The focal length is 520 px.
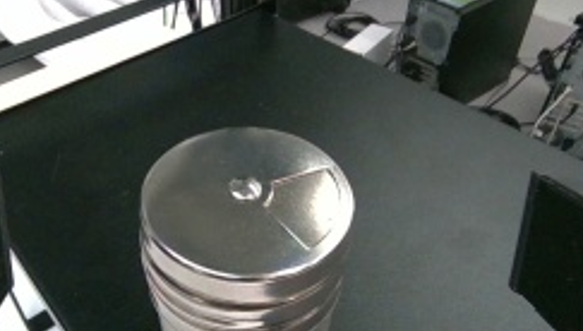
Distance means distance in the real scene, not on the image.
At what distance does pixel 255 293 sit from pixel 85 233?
12.4 centimetres

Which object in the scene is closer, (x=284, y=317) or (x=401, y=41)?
(x=284, y=317)

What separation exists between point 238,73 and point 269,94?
2.6 cm

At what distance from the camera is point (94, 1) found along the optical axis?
1756 millimetres

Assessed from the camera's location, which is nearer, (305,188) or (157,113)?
(305,188)

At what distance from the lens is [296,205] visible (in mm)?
97

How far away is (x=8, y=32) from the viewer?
153.3cm

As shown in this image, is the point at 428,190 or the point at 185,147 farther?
the point at 428,190

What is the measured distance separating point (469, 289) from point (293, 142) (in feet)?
0.336

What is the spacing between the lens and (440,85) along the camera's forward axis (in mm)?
1569

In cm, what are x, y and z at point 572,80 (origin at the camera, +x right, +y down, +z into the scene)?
(69.6, -21.5, 142.5)

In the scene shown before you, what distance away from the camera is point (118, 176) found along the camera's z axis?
21.3 centimetres

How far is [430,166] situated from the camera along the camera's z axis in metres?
0.227

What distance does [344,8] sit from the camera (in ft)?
7.164

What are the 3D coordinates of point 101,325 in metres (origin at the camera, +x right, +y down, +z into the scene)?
(-0.061, 0.051, 0.161)

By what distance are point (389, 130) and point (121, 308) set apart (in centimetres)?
14.2

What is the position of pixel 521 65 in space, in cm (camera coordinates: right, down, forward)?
(77.5, -34.2, 191.0)

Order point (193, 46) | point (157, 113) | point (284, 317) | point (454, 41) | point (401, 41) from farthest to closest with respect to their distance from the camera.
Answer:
point (401, 41), point (454, 41), point (193, 46), point (157, 113), point (284, 317)

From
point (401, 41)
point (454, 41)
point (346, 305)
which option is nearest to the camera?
point (346, 305)

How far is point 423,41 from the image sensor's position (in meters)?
1.546

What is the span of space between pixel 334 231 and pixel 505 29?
1696 mm

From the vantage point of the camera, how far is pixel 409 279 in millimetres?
183

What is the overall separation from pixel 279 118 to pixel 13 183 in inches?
4.83
